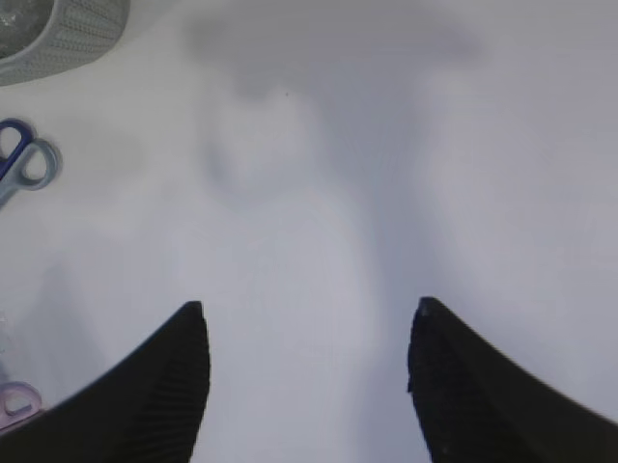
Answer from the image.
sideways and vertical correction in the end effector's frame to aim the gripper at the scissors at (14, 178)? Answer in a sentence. Shift 19.4 centimetres left and 3.9 centimetres down.
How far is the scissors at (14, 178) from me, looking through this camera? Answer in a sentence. It's about 32.3 centimetres away.
